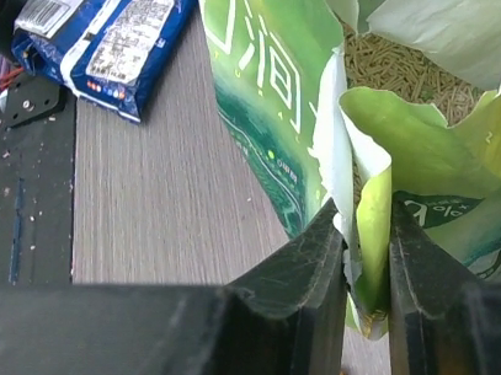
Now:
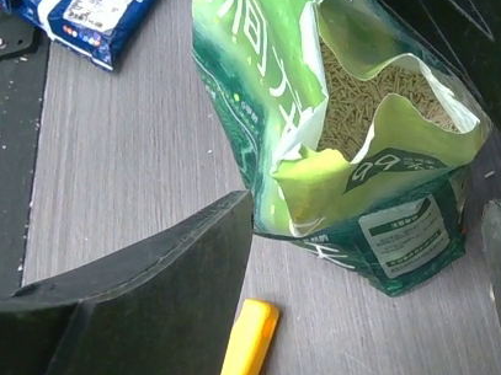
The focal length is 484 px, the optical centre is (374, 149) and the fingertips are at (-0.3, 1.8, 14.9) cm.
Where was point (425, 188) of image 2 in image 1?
[500, 237]
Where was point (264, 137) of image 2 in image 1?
[305, 198]
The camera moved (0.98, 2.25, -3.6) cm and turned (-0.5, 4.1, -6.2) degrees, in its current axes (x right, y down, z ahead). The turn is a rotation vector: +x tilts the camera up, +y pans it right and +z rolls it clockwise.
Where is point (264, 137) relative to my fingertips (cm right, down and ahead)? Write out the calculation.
Match in image 1: (305, 198)
Lens distortion: small
Without the rotation = (305, 198) rotated by (0.5, -4.1, 6.2) degrees = (265, 185)
Parallax in y = 185 - 137 = 48 px
Pixels from centre = 185 - 149 = 36 px
Depth = (focal length * move down - pixels from centre * move ahead) / parallax = (484 * 2.25 - 36 * (-3.6)) / 48 = (1089 - (-129.6)) / 48 = 1218.6 / 48 = 25.4 cm
Right of the camera = (x - centre x) * depth / focal length = (264 - 374) * 25.4 / 484 = -5.8 cm
Down from the camera = (y - centre y) * depth / focal length = (137 - 149) * 25.4 / 484 = -0.6 cm
Offset = (right, down, depth) - fingertips = (-5.8, -0.6, 25.4) - (-0.3, 1.8, 14.9) = (-5.5, -2.4, 10.5) cm
If I closed now, would that point be between the fingertips? no
